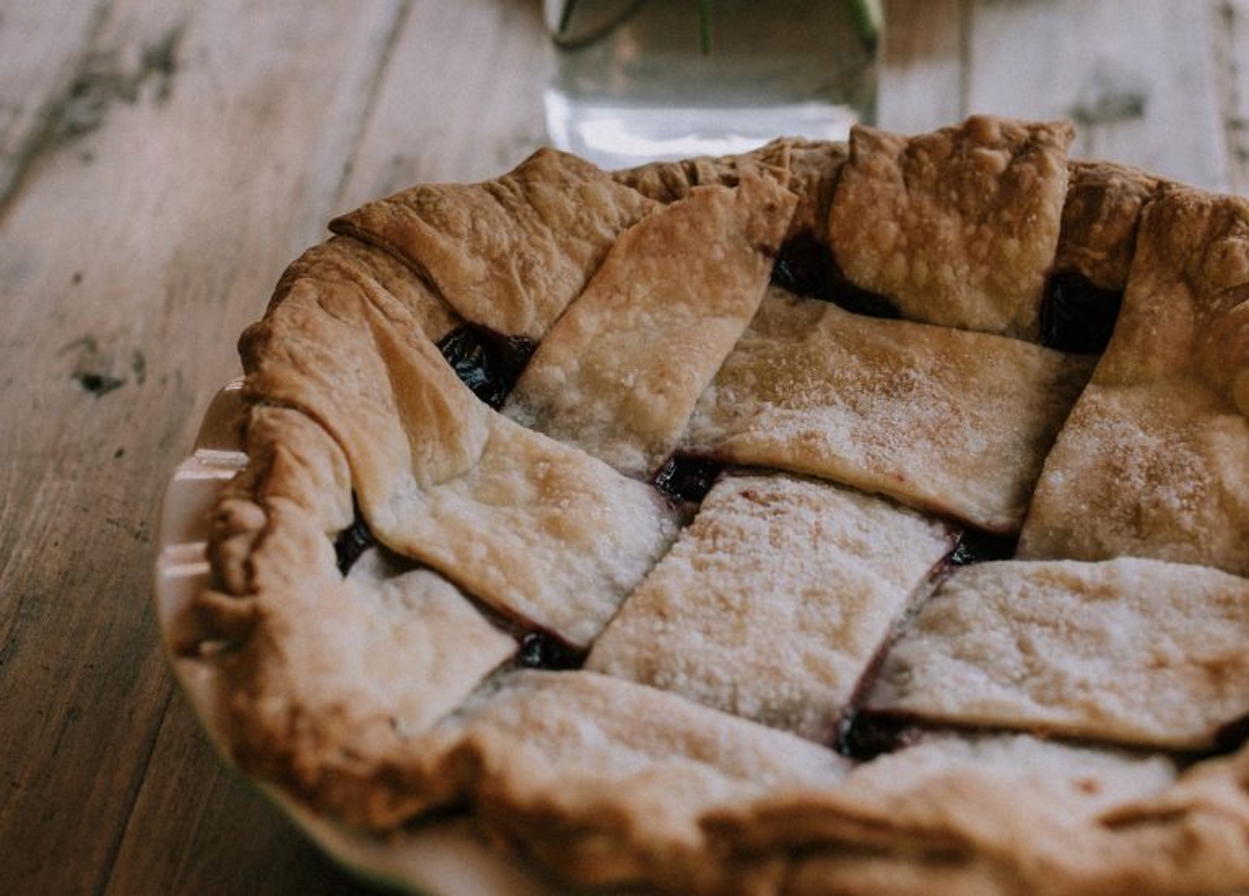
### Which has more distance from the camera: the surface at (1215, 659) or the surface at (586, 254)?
the surface at (586, 254)

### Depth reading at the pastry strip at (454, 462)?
about 42.4 centimetres

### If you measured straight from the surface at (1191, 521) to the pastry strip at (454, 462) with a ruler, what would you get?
about 13.8 centimetres

